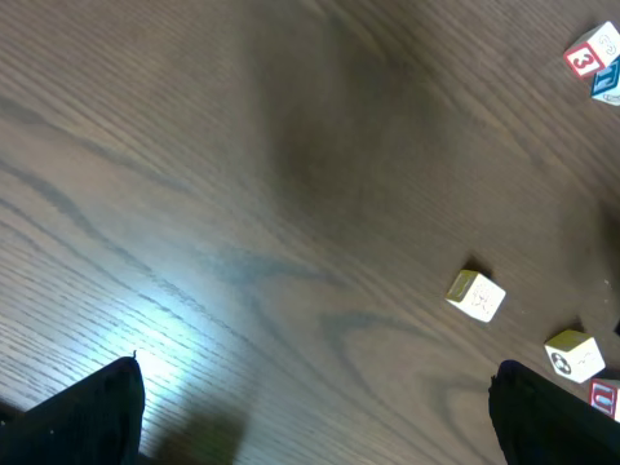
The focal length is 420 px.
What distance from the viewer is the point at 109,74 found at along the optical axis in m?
0.320

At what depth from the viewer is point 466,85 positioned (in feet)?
1.209

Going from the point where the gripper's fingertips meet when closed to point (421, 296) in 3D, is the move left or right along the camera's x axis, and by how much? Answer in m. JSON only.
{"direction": "right", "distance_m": 0.096}

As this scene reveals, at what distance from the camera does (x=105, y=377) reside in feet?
0.267

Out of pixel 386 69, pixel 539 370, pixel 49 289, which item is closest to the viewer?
pixel 49 289

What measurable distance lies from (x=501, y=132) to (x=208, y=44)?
0.263 meters

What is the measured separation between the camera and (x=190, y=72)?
0.330m

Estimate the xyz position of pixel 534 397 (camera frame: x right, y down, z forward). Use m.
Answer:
(0.042, 0.031, 0.076)

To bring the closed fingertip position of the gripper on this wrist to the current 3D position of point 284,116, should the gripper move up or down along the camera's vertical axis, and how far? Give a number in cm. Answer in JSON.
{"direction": "up", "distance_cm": 12.8}

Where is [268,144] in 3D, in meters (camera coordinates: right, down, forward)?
(-0.034, -0.071, 0.339)

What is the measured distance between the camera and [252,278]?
1.104 ft

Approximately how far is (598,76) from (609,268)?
18.0 cm

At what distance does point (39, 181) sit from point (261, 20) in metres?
0.211

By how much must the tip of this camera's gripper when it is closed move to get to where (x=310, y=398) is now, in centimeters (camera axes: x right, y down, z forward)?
(0.0, 10.3, 24.9)

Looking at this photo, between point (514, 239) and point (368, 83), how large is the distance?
0.191 meters

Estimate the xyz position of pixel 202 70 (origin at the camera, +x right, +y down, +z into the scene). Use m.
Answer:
(-0.085, -0.127, 0.331)

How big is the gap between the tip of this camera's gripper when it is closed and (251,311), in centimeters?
24.8

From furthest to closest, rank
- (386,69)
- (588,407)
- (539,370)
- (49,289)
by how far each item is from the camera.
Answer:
(539,370), (386,69), (49,289), (588,407)

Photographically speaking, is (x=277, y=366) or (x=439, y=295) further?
(x=439, y=295)

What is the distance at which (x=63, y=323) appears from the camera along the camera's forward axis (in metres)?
0.314

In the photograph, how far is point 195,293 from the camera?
0.329 meters

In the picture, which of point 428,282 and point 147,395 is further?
point 428,282

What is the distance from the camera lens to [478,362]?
1.210 feet

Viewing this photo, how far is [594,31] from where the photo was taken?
359mm

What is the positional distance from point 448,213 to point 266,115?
6.95 inches

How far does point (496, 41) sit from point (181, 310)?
358mm

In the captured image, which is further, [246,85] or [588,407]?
[246,85]
